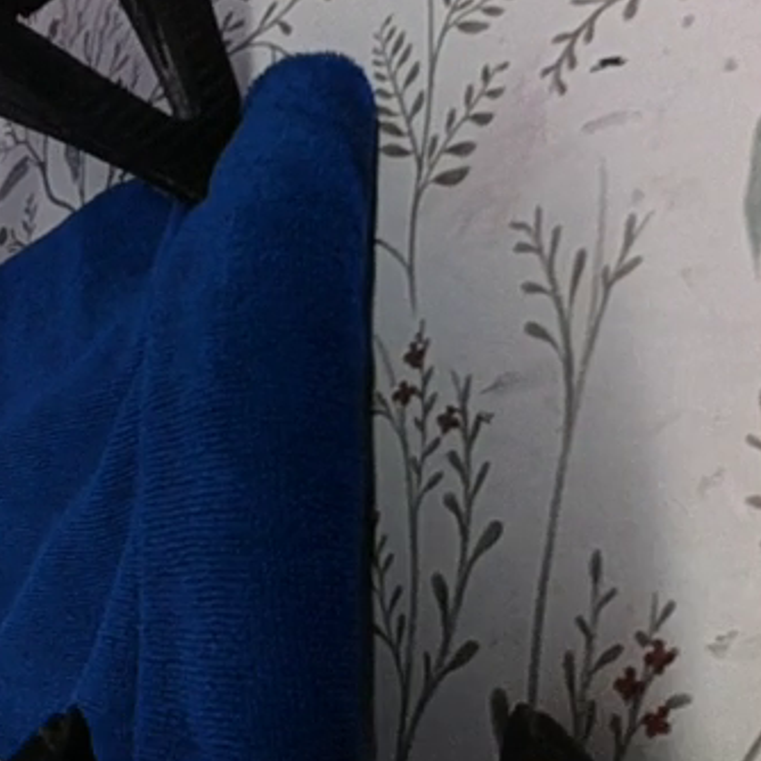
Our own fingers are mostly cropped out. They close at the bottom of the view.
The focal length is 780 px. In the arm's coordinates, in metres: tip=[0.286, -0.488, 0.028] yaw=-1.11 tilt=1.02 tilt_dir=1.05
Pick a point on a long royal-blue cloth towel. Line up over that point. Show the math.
Long royal-blue cloth towel: pixel (103, 463)
Going straight down, the gripper lands at: (299, 753)
Offset right in the image ≈ -0.064 m
Offset up in the image ≈ 0.049 m
Image right, in the arm's axes = (cos(yaw), sin(yaw)) = (cos(-1.11), sin(-1.11)) = (0.445, -0.896)
Image up, in the arm's axes = (-sin(yaw), cos(yaw)) = (0.896, 0.445)
Move = offset right × image right + offset up × image up = -0.064 × (0.445, -0.896) + 0.049 × (0.896, 0.445) = (0.015, 0.079) m
New position = tip + move = (0.286, -0.488) + (0.015, 0.079) = (0.301, -0.409) m
Distance to move = √(0.015² + 0.079²) = 0.080 m
Already lined up (within 0.02 m)? 0.080 ≥ 0.02, so no
